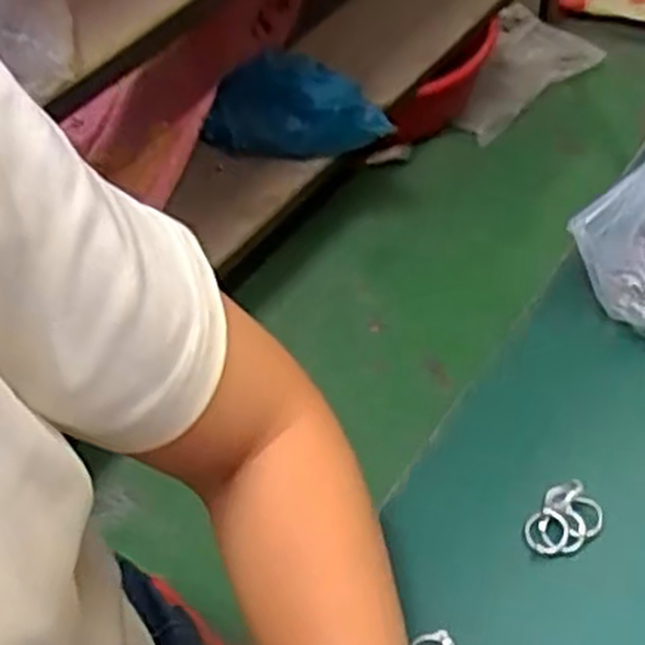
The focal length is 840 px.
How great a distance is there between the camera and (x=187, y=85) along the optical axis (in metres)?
1.31

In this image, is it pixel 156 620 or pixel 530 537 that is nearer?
pixel 530 537

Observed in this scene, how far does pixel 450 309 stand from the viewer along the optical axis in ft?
4.17

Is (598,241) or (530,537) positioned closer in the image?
(530,537)

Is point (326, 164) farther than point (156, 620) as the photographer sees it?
Yes

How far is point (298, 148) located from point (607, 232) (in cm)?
84.8

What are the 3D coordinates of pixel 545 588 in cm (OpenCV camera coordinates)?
(10.5, 12.5, 39.0)

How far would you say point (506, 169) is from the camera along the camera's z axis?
1476 millimetres

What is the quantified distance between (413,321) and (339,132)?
30.4cm

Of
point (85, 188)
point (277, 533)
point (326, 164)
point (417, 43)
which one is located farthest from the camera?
point (417, 43)

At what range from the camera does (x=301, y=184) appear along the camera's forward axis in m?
1.24

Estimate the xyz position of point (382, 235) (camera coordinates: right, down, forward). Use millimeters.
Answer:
(102, -147, 1433)

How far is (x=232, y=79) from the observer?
4.238 feet

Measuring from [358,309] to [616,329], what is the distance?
2.923ft

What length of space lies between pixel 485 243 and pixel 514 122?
1.317ft

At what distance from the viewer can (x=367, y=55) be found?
1725mm

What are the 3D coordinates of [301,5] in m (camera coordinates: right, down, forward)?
(-0.036, -0.548, 1.476)

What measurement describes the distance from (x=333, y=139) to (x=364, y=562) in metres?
0.95

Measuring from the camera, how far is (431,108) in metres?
1.43

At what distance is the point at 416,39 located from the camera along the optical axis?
1692mm

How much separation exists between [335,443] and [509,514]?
111mm

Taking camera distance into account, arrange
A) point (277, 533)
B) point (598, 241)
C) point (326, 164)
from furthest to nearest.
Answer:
point (326, 164)
point (598, 241)
point (277, 533)

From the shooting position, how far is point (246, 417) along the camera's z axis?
350mm
